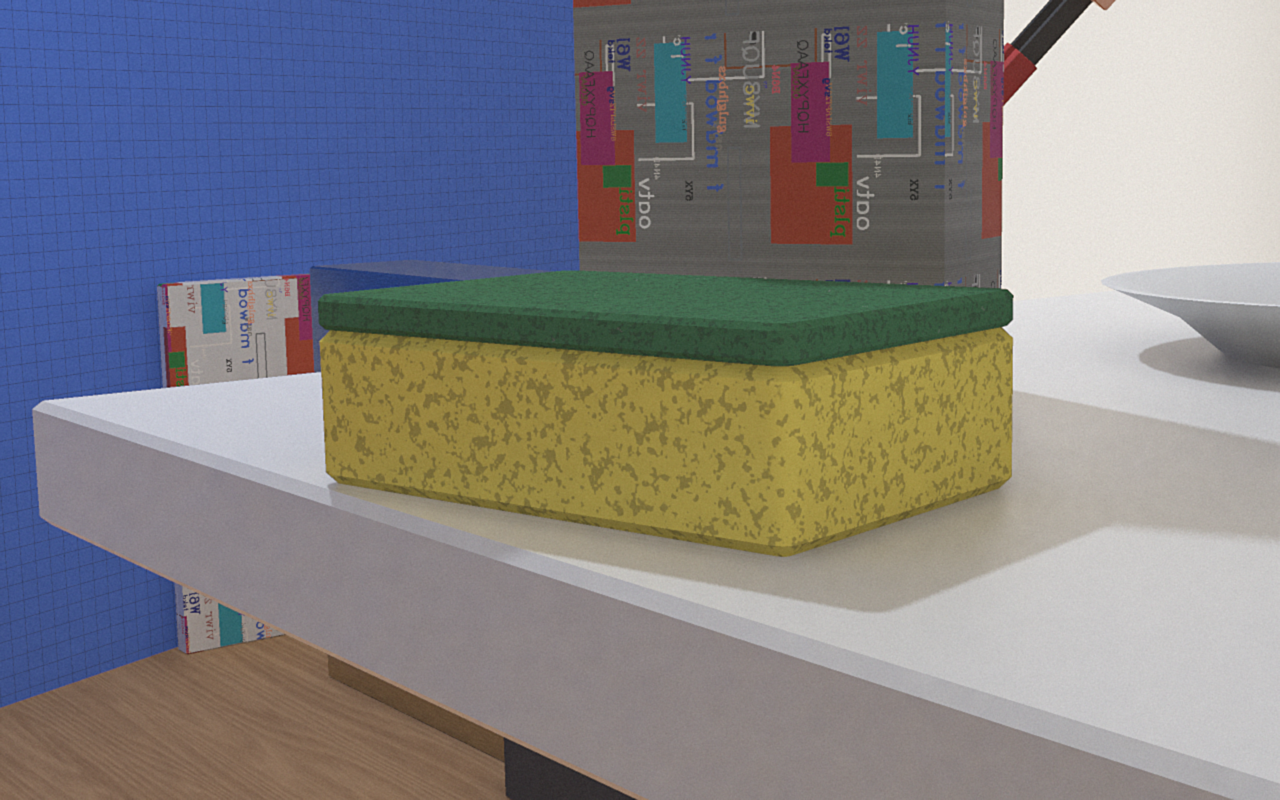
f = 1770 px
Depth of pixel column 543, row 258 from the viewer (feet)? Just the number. 15
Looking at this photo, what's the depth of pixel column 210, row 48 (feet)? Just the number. 11
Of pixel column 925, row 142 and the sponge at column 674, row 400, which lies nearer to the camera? sponge at column 674, row 400
